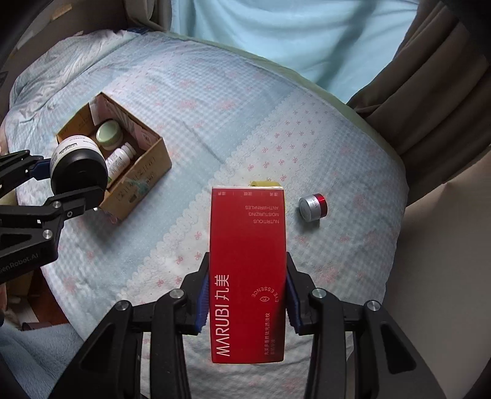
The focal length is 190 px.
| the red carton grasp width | 3.8 cm. |
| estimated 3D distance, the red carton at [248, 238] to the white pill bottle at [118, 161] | 38.1 cm. |
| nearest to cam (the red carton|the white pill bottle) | The red carton. |
